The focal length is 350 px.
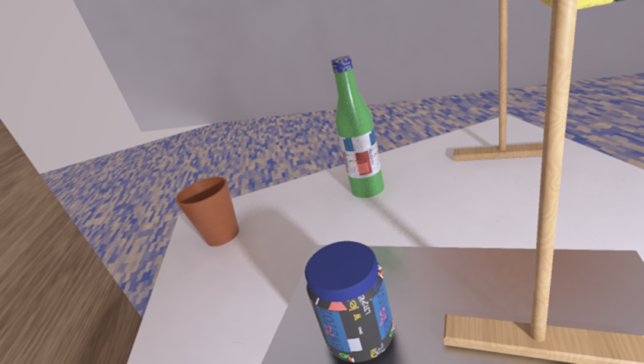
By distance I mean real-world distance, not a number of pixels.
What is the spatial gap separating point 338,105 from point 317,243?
0.217 m

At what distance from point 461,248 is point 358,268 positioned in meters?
0.195

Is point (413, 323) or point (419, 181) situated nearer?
point (413, 323)

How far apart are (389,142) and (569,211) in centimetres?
234.3

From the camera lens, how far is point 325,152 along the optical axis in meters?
2.898

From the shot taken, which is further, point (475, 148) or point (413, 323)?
point (475, 148)

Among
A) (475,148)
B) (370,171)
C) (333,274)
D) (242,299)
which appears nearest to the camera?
(333,274)

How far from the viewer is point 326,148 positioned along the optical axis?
296.0 cm

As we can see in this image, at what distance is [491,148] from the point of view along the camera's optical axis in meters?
0.627

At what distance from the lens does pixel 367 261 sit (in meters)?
0.325

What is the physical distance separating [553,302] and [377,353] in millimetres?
186

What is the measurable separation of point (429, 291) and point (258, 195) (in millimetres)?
410

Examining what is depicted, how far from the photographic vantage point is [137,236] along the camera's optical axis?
2.408m

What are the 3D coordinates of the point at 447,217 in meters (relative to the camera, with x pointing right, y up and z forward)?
(0.183, -0.051, 0.510)

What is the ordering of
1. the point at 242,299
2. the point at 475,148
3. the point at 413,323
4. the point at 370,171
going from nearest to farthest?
the point at 413,323 < the point at 242,299 < the point at 370,171 < the point at 475,148

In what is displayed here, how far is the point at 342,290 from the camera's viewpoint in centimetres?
30.2

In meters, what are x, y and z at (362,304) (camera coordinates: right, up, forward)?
(0.036, -0.108, 0.309)

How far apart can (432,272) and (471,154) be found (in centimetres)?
28.8

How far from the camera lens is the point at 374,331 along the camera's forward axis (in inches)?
12.94

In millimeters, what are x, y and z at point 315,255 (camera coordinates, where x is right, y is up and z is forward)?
(-6, -73, 350)

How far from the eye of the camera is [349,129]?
1.796ft

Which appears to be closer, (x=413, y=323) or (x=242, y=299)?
(x=413, y=323)

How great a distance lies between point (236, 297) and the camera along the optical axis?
0.470 metres
